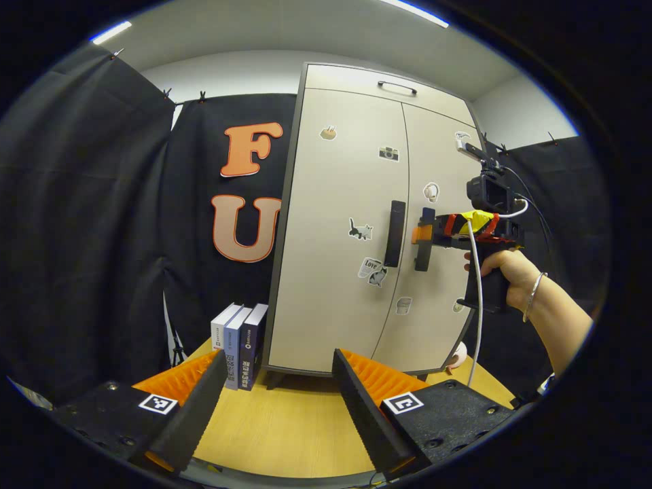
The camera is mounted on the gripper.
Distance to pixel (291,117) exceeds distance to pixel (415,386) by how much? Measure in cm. 75.2 cm
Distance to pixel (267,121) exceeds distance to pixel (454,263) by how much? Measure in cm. 35.9 cm
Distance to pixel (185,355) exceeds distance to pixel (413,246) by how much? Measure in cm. 43.9 cm
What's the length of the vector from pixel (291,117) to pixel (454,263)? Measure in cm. 92.9 cm
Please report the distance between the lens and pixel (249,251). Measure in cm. 87.6 cm
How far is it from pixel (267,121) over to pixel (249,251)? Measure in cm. 69.4 cm
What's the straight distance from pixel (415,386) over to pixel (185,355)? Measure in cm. 133.8 cm
